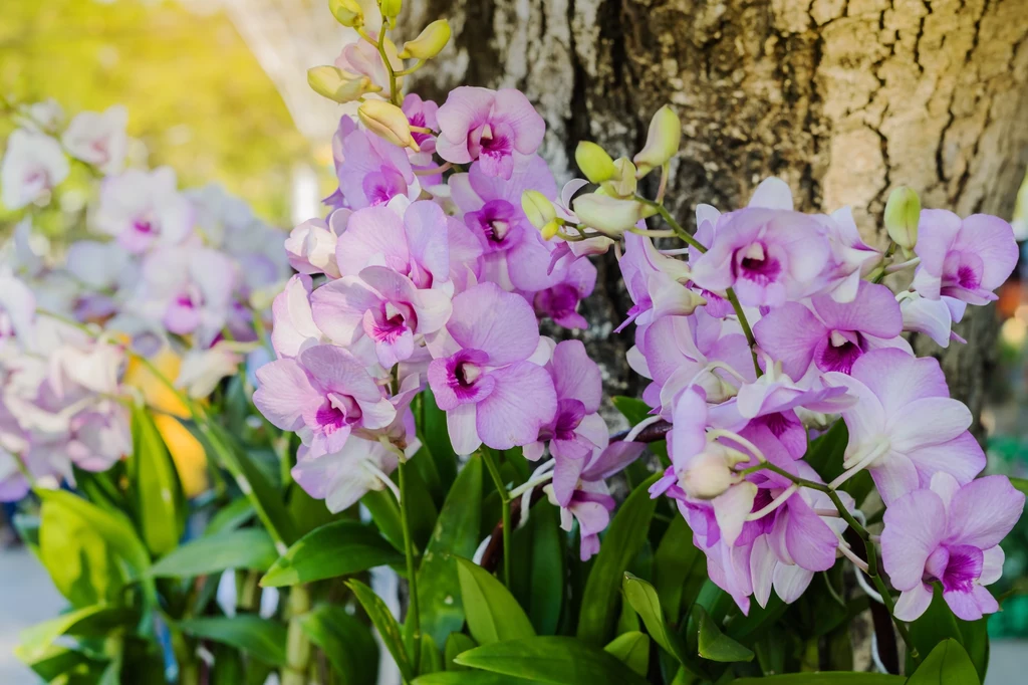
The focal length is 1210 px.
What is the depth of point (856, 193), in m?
0.717
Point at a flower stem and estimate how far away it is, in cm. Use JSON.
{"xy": [412, 569], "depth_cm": 60.0}
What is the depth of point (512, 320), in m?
0.509
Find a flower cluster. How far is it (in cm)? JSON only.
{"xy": [439, 306], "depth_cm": 50.0}
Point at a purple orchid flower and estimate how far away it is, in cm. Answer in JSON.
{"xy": [490, 372], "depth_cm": 51.5}
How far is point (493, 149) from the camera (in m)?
0.544
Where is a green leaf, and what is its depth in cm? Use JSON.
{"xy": [446, 549], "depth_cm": 63.0}
